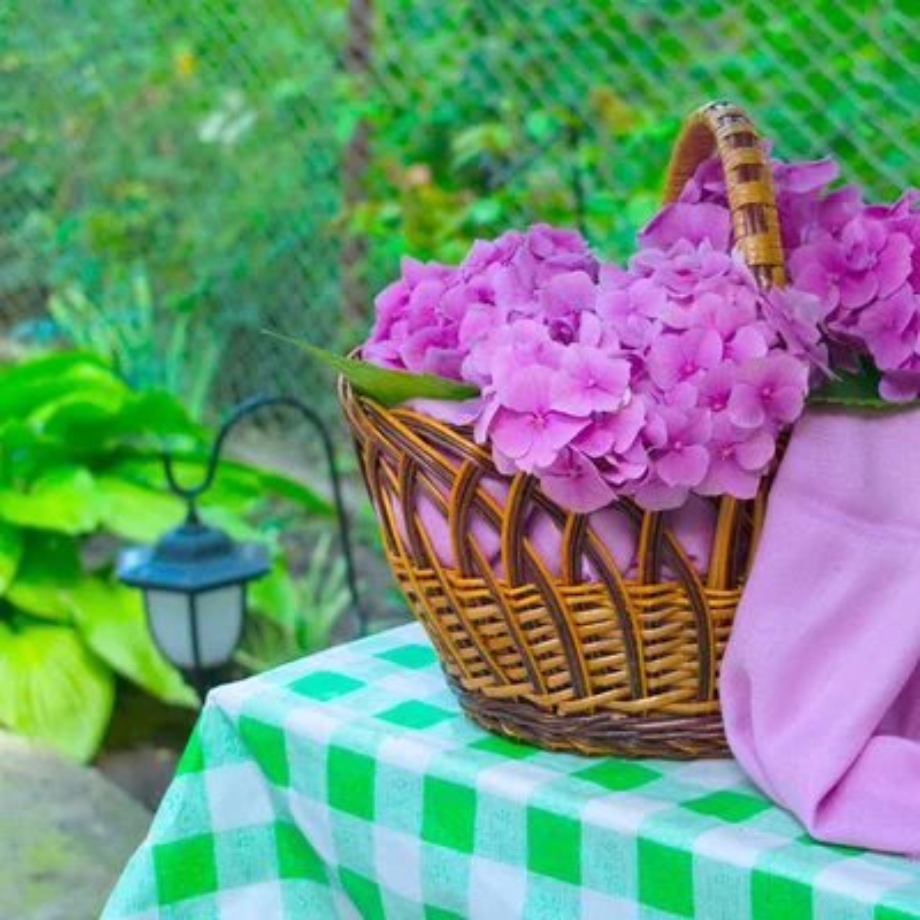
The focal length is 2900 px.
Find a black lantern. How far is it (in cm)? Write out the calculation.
Location: (212, 569)
Edge pixels: (166, 656), (302, 403)
Size in the image = sqrt((302 - 166)**2 + (656 - 403)**2) = 287 px
Real size ~ 24.5 cm
Depth = focal length * real size / size in the image = 2900 * 24.5 / 287 = 247.6 cm
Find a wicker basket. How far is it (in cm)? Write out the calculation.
Location: (580, 608)
Edge pixels: (525, 737), (704, 106)
Size in the image = sqrt((704 - 525)**2 + (737 - 106)**2) = 656 px
Real size ~ 31.8 cm
Depth = focal length * real size / size in the image = 2900 * 31.8 / 656 = 140.6 cm
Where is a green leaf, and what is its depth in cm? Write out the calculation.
Location: (387, 378)
Edge pixels: (265, 334), (474, 396)
Size in the image = sqrt((474 - 265)**2 + (396 - 334)**2) = 218 px
Real size ~ 10.5 cm
Depth = focal length * real size / size in the image = 2900 * 10.5 / 218 = 139.7 cm
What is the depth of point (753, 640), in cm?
137.8
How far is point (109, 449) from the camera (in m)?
3.306
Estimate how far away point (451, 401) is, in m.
1.401
